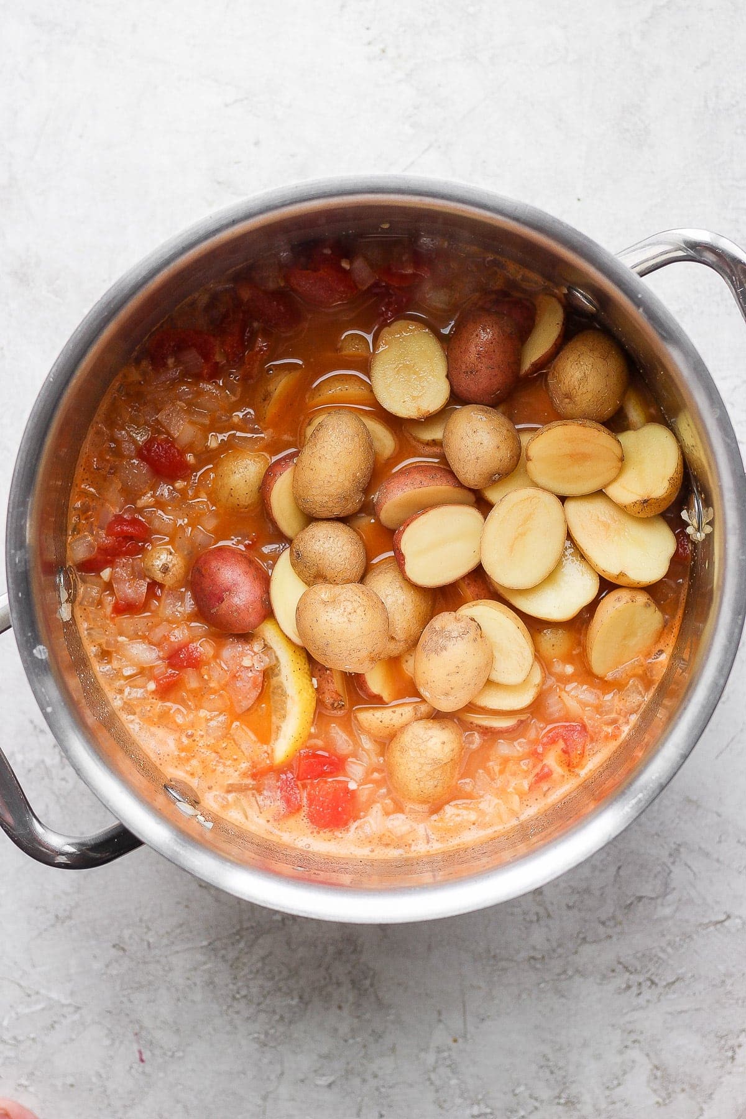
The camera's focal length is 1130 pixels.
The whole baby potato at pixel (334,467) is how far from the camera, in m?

0.438 m.

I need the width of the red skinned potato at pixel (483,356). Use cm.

2.9 cm.

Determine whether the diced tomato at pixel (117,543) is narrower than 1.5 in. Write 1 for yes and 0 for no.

1

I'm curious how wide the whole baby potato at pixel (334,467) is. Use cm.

2.9 cm.

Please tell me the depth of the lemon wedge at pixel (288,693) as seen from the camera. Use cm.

46.5 cm.

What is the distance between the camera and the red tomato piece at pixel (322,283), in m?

0.455 m.

